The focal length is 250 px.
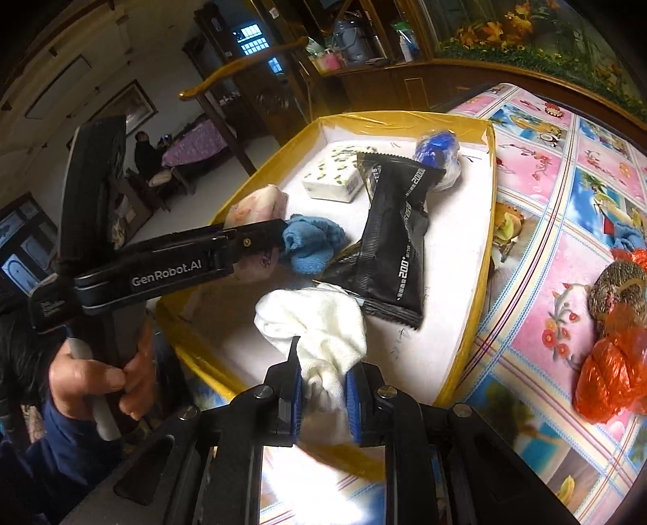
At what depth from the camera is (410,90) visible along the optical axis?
102.9 cm

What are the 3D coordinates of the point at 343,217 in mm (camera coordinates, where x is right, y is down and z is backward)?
(22, -56, -220)

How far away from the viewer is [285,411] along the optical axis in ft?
0.230

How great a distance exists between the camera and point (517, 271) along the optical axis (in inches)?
5.34

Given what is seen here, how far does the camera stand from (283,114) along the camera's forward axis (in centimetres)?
66.7

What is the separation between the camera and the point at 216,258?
10.9 centimetres

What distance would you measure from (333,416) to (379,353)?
59 mm

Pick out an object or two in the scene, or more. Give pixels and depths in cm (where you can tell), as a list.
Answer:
- white cloth (320, 323): 11.0 cm
- patterned tablecloth (566, 202)
- blue cloth (311, 242): 15.8 cm
- orange plastic bag (611, 372)

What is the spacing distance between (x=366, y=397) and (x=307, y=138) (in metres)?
0.314

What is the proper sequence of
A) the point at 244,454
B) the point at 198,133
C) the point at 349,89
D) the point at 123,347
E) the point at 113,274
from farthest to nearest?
the point at 198,133
the point at 349,89
the point at 123,347
the point at 113,274
the point at 244,454

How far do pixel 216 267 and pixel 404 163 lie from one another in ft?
0.467

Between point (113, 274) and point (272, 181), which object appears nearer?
point (113, 274)

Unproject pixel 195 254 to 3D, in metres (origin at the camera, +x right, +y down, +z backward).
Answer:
(-0.056, -0.011, -0.104)

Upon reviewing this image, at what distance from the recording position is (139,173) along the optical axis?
2.875m

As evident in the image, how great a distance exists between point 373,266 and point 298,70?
208.7 cm

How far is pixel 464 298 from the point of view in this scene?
13.9 centimetres

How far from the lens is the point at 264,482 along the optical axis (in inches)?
4.60

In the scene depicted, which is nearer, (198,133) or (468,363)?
(468,363)
